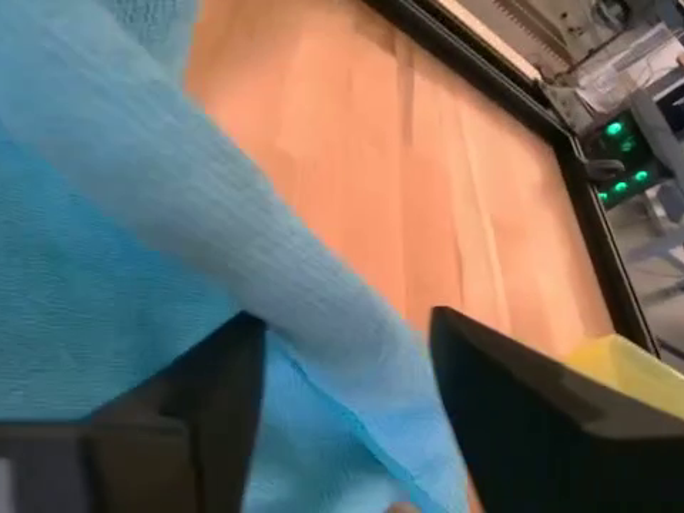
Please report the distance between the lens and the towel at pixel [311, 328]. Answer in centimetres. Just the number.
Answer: 10.2
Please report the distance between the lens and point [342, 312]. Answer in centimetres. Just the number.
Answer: 10.5
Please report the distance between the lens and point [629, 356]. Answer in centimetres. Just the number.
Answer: 25.2
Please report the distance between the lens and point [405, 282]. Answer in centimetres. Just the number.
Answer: 27.0
